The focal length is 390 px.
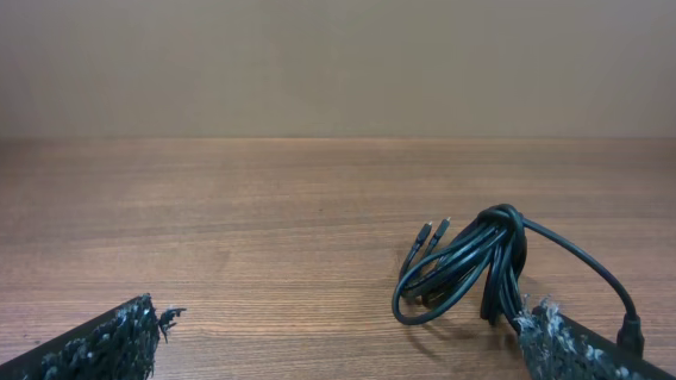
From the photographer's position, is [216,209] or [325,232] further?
[216,209]

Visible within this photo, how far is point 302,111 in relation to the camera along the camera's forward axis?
607mm

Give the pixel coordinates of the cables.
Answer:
(477,266)

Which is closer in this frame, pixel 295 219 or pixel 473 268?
pixel 473 268

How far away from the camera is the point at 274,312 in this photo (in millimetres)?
315

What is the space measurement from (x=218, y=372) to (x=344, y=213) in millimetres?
214

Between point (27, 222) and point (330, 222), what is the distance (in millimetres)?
324

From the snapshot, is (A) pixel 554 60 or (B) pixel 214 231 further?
(A) pixel 554 60

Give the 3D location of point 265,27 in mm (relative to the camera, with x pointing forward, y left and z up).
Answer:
(544, 101, 229)

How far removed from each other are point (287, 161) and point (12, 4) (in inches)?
16.62

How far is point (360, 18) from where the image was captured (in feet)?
1.767

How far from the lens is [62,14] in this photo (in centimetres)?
52.9

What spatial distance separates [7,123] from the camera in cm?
60.5

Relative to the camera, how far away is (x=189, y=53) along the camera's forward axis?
0.559 meters

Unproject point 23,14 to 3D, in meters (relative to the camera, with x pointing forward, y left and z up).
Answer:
(0.528, 0.429, 0.239)

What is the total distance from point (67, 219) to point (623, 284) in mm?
563

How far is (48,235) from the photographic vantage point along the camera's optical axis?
0.399 m

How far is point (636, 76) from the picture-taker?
583mm
